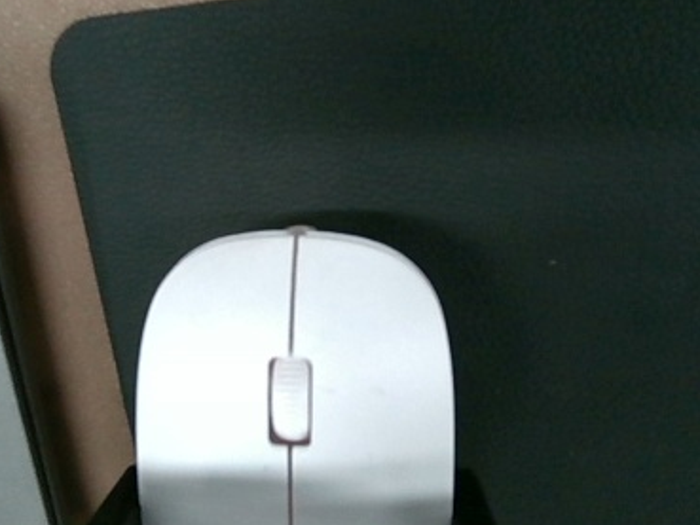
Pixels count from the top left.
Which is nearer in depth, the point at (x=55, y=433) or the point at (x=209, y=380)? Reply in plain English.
Comparing the point at (x=55, y=433) with the point at (x=209, y=380), the nearer to the camera is the point at (x=209, y=380).

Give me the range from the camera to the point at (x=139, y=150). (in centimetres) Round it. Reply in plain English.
In camera coordinates, the point at (x=139, y=150) has a depth of 15cm.

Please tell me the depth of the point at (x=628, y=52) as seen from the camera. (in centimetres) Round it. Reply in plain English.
The point at (x=628, y=52) is at a depth of 14cm.

